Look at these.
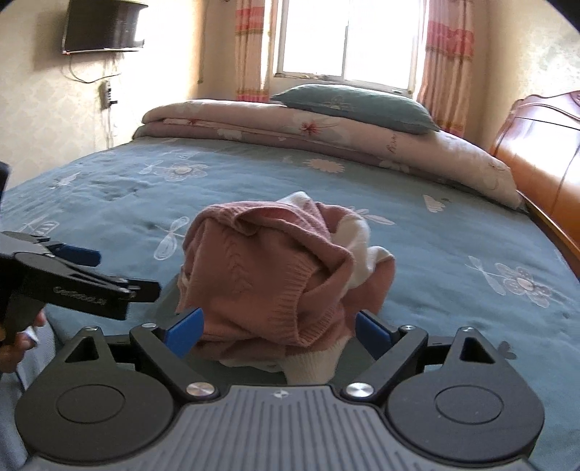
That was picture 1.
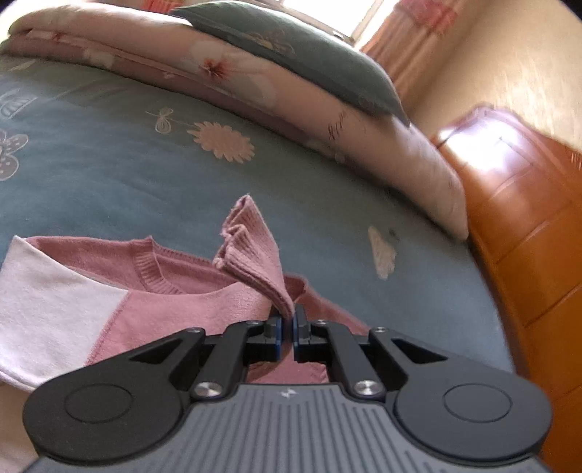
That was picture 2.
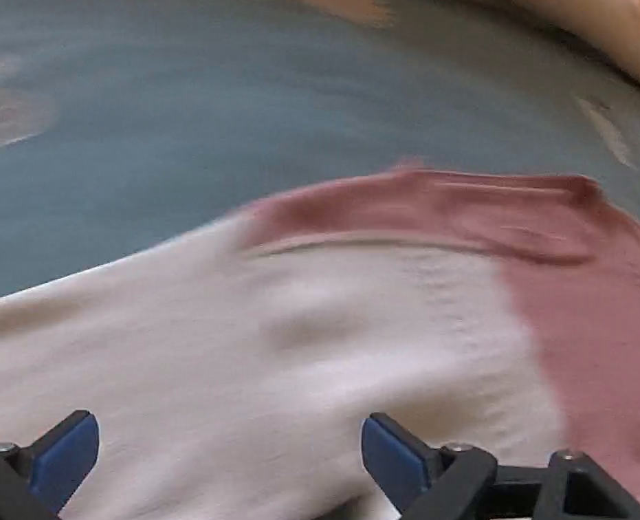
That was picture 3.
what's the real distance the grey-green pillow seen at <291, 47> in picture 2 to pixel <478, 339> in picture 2 Approx. 0.86 m.
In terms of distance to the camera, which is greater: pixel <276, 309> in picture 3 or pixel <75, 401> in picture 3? Pixel <276, 309> in picture 3.
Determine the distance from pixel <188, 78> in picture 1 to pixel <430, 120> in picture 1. Approx. 2.27 m.
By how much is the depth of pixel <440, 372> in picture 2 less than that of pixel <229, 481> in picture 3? 0.12 m.
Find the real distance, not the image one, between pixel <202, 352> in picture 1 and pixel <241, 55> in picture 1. Approx. 2.90 m.
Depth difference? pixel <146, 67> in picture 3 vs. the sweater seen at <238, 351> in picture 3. Approx. 0.13 m.
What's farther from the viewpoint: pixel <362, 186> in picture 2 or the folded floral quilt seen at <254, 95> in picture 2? Pixel <362, 186> in picture 2.
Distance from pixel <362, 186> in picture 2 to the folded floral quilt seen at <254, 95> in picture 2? Approx. 0.37 m.
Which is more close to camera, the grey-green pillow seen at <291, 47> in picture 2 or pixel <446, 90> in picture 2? The grey-green pillow seen at <291, 47> in picture 2.
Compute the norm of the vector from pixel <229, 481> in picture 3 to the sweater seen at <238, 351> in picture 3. Approx. 0.06 m.
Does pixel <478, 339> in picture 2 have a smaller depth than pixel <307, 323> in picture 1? No.
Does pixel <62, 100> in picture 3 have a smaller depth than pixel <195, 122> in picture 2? Yes.
